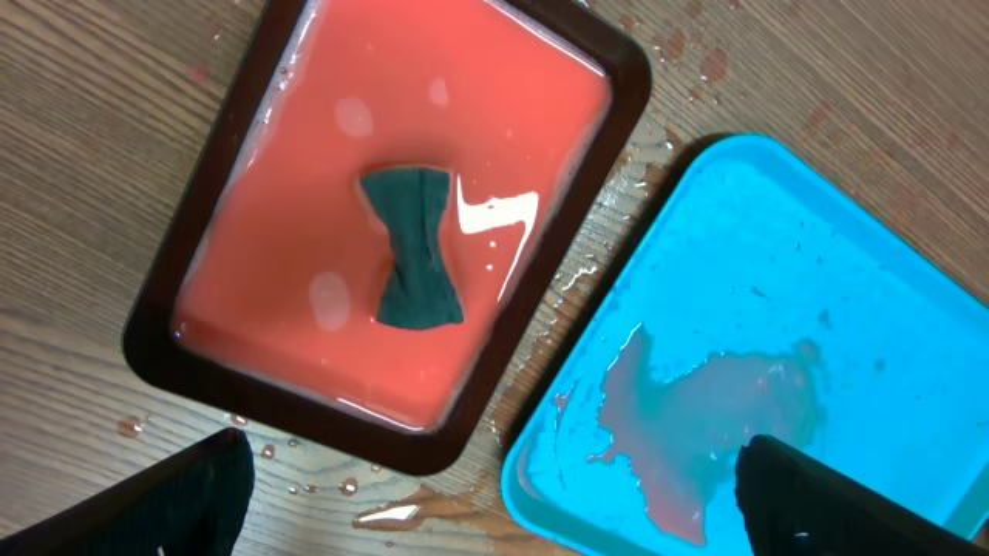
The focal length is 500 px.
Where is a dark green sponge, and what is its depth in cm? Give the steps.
Location: (407, 192)
Edge pixels: (403, 169), (419, 329)
Size in pixels = sqrt((419 - 403)**2 + (329 - 169)**2) = 161 px
True size ~ 8.8 cm
Depth = focal length * true size / size in pixels = 500 * 8.8 / 161 = 27.3 cm
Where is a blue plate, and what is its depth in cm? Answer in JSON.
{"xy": [781, 326], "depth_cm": 35.9}
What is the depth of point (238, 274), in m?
0.281
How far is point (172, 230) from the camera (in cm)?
24.1
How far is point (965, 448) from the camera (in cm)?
41.9
